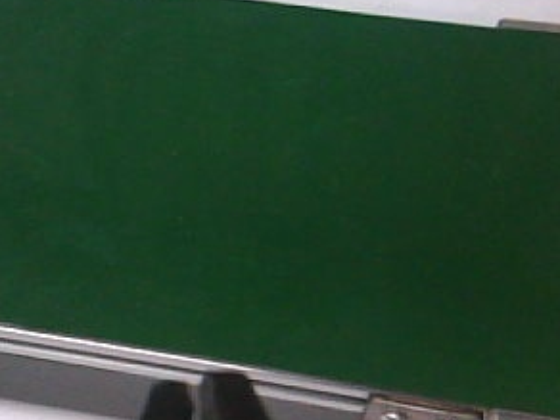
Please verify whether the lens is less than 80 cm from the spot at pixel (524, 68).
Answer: yes
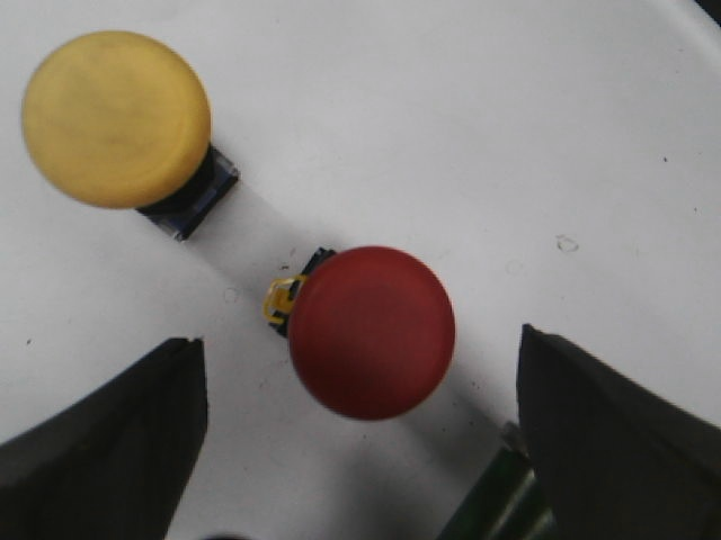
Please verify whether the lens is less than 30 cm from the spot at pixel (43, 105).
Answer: yes
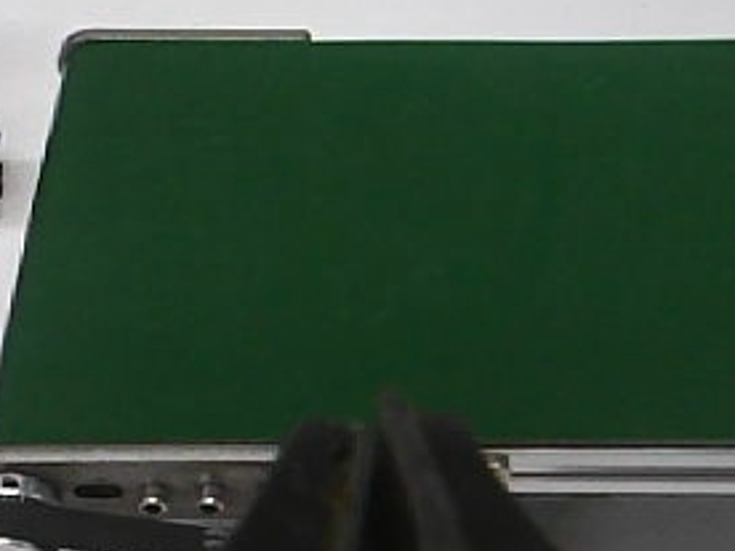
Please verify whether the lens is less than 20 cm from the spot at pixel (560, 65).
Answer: no
